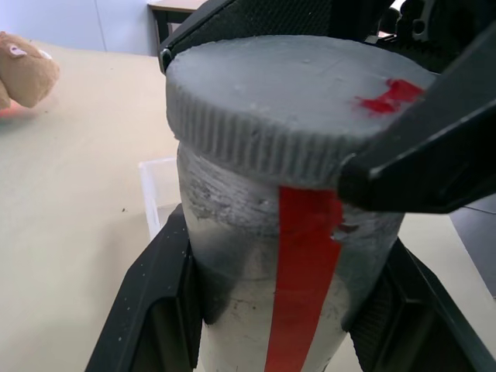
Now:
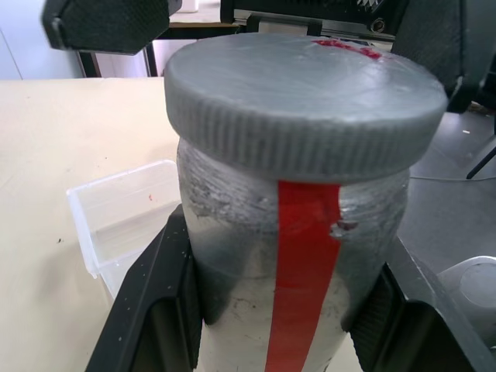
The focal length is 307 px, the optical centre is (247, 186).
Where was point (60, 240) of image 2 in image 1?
[123, 210]
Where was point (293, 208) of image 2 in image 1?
moved
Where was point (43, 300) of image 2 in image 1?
[103, 263]
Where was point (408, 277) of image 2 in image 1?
on the gripper
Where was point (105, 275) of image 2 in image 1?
hidden
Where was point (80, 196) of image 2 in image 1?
[151, 170]
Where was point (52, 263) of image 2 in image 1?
[114, 230]
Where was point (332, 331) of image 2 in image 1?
on the gripper
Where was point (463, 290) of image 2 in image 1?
out of view
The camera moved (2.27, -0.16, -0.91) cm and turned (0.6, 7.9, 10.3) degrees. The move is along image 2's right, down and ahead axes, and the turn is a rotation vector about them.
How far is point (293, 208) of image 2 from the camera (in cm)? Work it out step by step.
Match in image 1: it moved, so can't triangulate
Depth by eye ~ 5.4 cm
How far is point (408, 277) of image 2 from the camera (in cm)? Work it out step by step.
Match in image 1: it moves with the camera, so can't triangulate
Depth by eye ~ 6.1 cm
